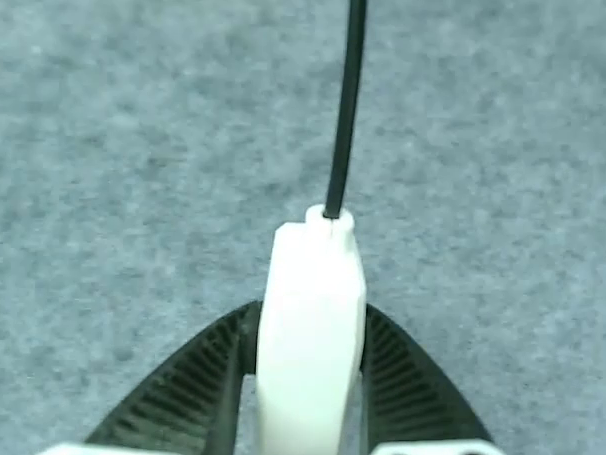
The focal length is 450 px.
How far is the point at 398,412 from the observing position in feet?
0.286

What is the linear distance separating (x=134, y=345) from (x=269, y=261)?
2.27 inches

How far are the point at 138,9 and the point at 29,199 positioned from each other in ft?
0.235

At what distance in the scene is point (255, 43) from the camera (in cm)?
14.3

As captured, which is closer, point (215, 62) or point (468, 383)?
point (215, 62)

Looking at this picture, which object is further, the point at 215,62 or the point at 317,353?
the point at 215,62

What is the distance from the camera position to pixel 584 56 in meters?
0.146

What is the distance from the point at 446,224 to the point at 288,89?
70mm

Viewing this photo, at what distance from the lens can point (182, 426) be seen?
8.3cm

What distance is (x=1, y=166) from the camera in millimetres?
150

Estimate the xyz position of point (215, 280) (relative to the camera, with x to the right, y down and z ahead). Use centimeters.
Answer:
(-3.1, 1.9, 15.9)

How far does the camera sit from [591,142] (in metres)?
0.151

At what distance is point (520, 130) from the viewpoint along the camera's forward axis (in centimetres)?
15.0

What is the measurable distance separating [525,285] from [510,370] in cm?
3.4

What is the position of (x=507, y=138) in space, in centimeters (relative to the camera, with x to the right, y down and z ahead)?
(6.8, -3.0, 15.0)

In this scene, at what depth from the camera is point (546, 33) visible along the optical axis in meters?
0.144

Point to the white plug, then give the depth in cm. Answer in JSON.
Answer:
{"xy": [311, 332], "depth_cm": 10.5}

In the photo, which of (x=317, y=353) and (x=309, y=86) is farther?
(x=309, y=86)
